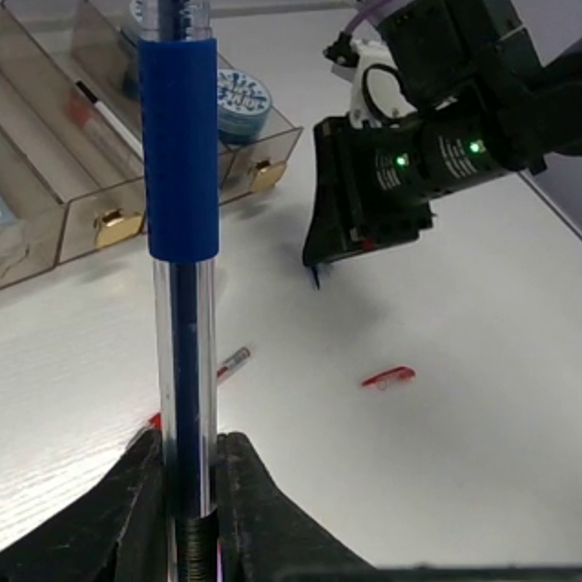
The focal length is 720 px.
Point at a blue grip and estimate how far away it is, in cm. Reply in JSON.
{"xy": [177, 70], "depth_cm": 8.7}
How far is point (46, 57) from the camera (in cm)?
58.9
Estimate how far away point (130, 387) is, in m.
0.486
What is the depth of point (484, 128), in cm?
41.9
